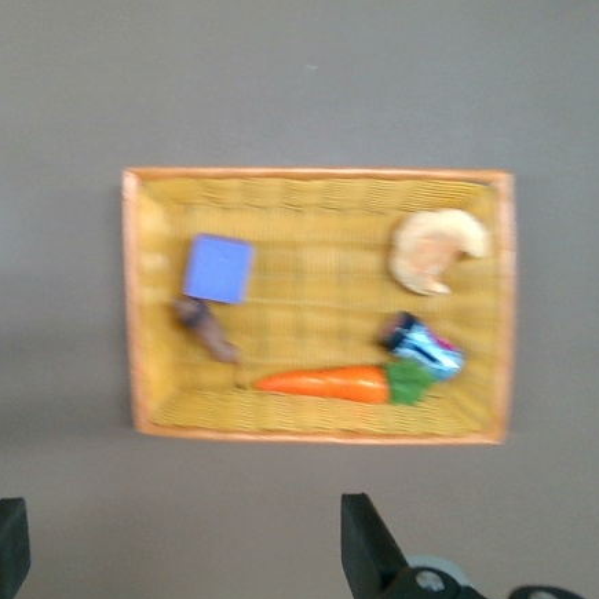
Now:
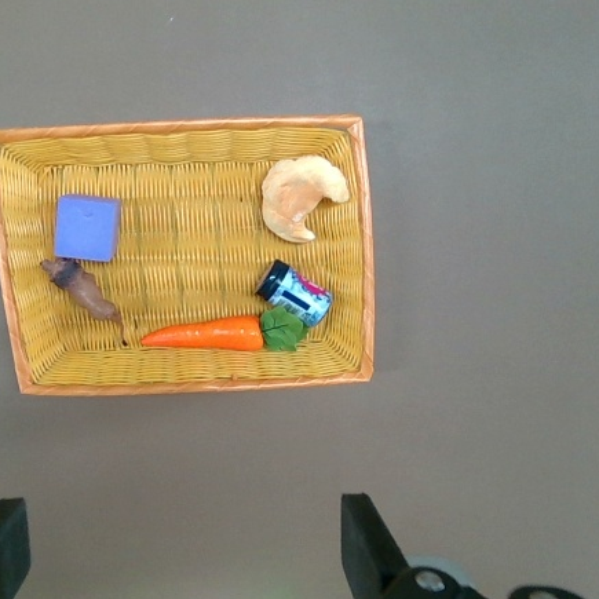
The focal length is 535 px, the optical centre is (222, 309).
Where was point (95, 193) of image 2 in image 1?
[225, 233]
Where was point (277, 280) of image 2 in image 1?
[403, 331]
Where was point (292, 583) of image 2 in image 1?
out of view
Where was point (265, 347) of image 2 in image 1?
[388, 400]
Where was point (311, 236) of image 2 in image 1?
[443, 289]
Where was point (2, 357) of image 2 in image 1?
[113, 391]
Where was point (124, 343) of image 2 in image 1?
[238, 385]
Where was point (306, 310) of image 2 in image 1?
[435, 365]
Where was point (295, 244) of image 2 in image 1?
[424, 296]
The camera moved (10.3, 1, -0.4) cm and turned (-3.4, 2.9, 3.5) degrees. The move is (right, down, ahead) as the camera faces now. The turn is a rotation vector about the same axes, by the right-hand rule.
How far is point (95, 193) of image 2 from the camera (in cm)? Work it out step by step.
Same point in image 1: (225, 233)
Lens distortion: small
With the camera's turn undone = (225, 233) rotated by (3.4, -2.9, -3.5) degrees = (192, 201)
Shift in x = 192 - 95 = 97 px
Pixels from centre = 192 - 222 = -30 px
Depth = (focal length × move right - pixels from centre × move ahead) / shift = (535 × 10.3 - (-30) × (-0.4)) / 97 = (5510.5 - 12) / 97 = 5498.5 / 97 = 56.7 cm
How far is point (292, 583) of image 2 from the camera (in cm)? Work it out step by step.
Same point in image 1: out of view, so can't triangulate
Estimated depth ≈ 65.8 cm
